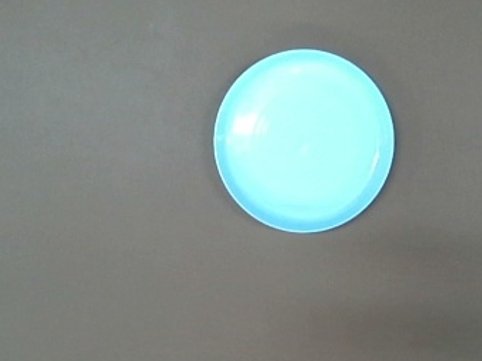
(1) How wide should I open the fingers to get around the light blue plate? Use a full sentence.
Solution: The real-world width of the light blue plate is close to 18.4 cm.
